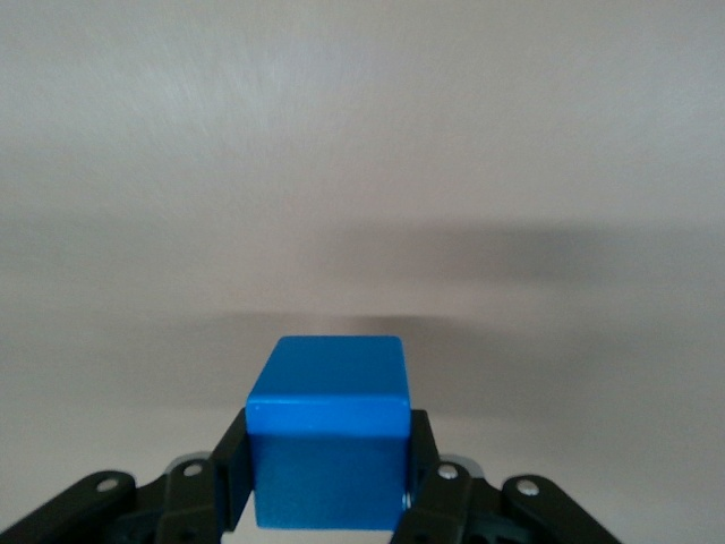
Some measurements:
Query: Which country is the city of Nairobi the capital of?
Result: Kenya
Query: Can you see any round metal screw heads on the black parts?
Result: Yes, there are several silvery round screw heads on the black parts.
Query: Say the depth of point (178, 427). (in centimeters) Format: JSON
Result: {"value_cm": 25.5}
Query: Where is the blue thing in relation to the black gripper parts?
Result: Between the two black fingers
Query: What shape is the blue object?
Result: It is shaped like a cube with slightly rounded edges.
